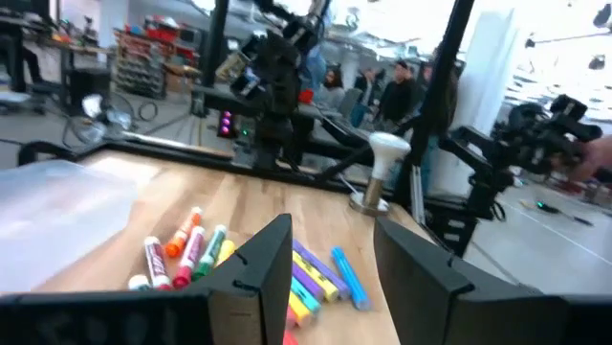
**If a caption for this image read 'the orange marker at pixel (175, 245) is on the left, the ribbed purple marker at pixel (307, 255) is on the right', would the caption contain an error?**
no

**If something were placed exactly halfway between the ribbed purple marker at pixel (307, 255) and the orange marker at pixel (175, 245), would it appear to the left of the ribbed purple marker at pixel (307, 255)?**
yes

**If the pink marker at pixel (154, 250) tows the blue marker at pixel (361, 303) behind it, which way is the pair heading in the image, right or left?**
left

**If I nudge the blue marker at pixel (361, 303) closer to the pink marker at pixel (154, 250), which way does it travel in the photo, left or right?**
left

